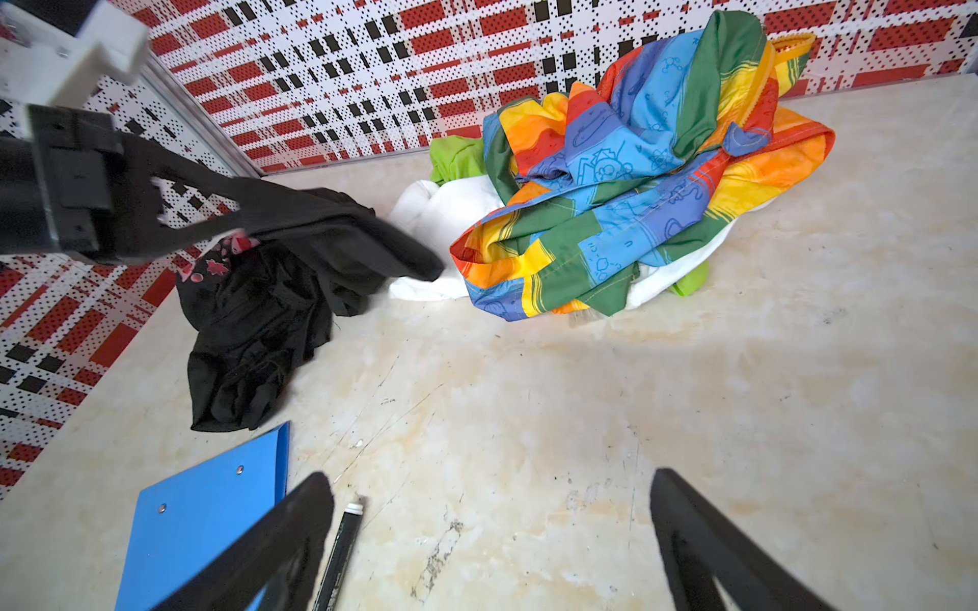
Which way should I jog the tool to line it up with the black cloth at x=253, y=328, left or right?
left
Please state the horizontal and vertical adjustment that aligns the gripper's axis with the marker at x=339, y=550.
left by 0.126 m and down by 0.214 m
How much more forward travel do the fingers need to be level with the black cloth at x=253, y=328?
~0.269 m
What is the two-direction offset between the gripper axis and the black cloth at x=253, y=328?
left by 0.267 m and down by 0.114 m
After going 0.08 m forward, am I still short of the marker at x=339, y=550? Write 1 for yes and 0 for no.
1
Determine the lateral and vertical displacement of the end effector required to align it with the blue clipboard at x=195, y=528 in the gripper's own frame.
left by 0.281 m and down by 0.241 m
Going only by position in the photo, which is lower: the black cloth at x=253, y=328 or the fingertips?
the fingertips
